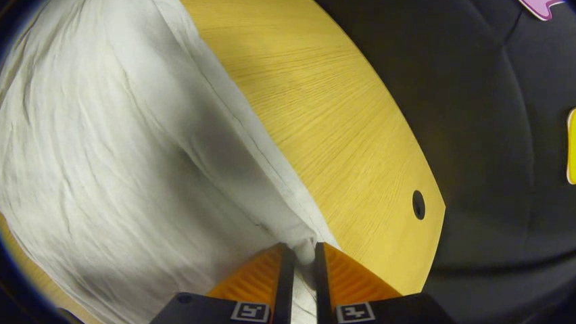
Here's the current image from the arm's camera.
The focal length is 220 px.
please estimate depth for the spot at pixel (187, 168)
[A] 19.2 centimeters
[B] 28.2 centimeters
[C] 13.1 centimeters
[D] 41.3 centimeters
[C] 13.1 centimeters

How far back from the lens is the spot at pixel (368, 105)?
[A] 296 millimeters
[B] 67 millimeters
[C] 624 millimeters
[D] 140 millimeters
[A] 296 millimeters

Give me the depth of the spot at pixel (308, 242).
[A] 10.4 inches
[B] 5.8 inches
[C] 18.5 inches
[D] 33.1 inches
[B] 5.8 inches

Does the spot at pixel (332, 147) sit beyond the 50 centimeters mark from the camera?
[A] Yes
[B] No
[B] No

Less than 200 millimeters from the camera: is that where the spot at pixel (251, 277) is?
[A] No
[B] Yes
[B] Yes

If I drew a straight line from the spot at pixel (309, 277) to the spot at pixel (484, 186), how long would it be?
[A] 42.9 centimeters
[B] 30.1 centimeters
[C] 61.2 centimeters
[A] 42.9 centimeters

